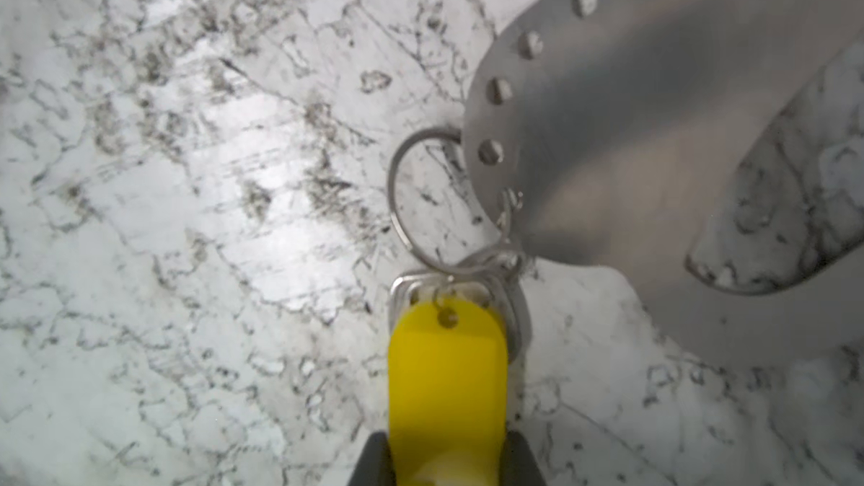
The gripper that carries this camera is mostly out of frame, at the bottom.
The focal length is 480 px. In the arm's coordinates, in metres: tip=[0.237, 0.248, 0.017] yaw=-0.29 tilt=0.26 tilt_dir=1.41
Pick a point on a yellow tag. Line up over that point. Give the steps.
Yellow tag: pixel (450, 336)
Where the gripper would land: (445, 461)
Error right in the image ≈ 0.000 m
Error up in the image ≈ 0.027 m
Image right, in the arm's axes = (cos(yaw), sin(yaw)) = (cos(-0.29), sin(-0.29)) = (0.958, -0.286)
Image up, in the arm's axes = (-sin(yaw), cos(yaw)) = (0.286, 0.958)
Move = error right · image right + error up · image up = 0.000 · (0.958, -0.286) + 0.027 · (0.286, 0.958) = (0.008, 0.026) m
Goal = tip + move = (0.237, 0.248) + (0.008, 0.026) = (0.245, 0.274) m
Distance to move = √(0.008² + 0.026²) = 0.027 m
Lined up before the move (within 0.02 m)? 0.027 ≥ 0.02, so no
